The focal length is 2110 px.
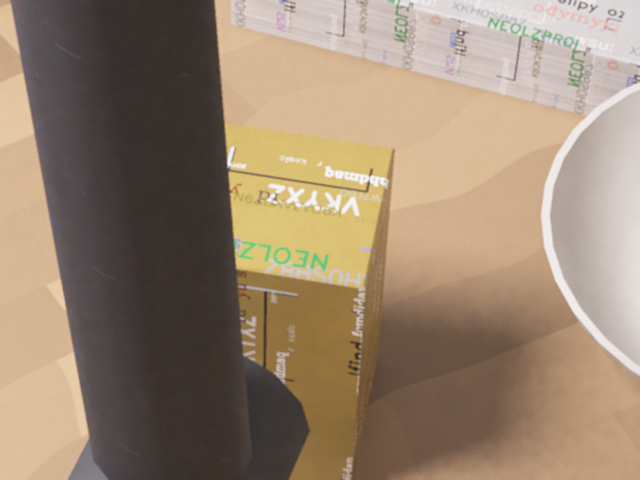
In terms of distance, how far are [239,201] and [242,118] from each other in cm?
19.1

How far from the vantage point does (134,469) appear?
23.58 inches

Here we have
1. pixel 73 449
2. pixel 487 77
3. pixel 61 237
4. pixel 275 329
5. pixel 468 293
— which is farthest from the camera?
pixel 487 77

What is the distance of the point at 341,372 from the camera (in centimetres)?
71.0

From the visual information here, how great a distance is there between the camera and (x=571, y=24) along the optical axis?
0.868m

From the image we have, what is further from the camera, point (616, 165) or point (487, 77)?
point (487, 77)

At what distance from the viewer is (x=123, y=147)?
49.6 centimetres

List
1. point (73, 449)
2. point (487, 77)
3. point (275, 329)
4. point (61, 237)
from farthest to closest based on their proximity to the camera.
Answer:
point (487, 77) > point (73, 449) > point (275, 329) > point (61, 237)

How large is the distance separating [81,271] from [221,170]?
0.151 feet

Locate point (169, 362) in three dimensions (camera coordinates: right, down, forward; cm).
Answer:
(-4.0, 3.2, 56.1)

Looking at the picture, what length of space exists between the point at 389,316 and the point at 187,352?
0.265m

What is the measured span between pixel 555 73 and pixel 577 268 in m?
0.109

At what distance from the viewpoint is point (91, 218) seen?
0.518m

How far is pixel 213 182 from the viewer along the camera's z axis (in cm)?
52.3

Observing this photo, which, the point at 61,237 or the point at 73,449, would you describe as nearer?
the point at 61,237

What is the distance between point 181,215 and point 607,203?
34.1cm

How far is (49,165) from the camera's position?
0.516m

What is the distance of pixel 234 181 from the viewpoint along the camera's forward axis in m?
0.700

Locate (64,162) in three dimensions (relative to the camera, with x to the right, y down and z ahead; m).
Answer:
(-0.061, -0.019, 0.508)

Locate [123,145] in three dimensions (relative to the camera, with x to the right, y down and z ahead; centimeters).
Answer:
(-4.6, -2.2, 49.6)

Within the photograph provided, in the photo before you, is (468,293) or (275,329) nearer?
(275,329)

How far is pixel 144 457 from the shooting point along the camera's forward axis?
0.594 metres

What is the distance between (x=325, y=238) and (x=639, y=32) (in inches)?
9.37
